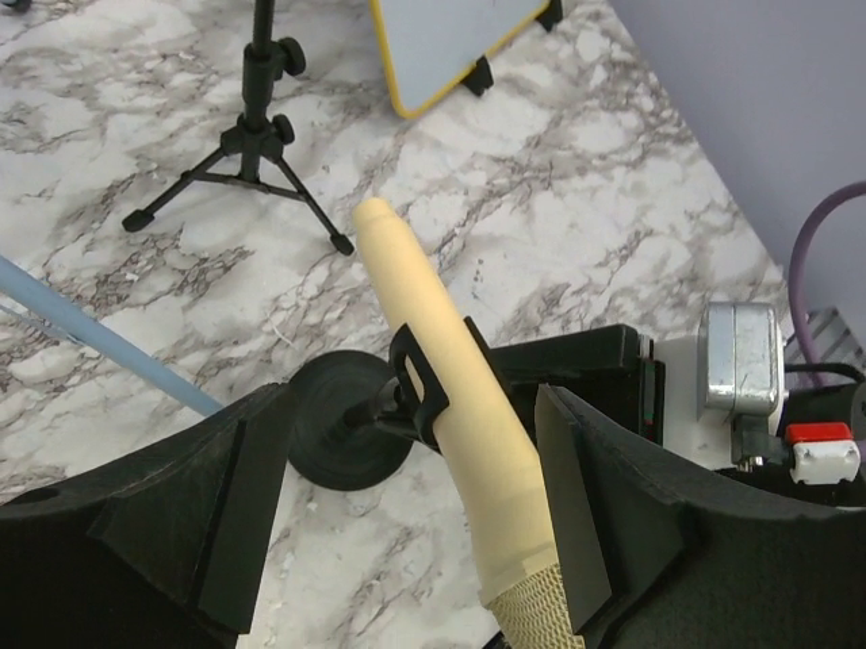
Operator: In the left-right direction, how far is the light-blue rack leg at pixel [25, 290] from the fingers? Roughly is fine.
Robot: left by 18 centimeters
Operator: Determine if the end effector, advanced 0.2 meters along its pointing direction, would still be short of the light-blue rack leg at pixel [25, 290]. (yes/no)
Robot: no
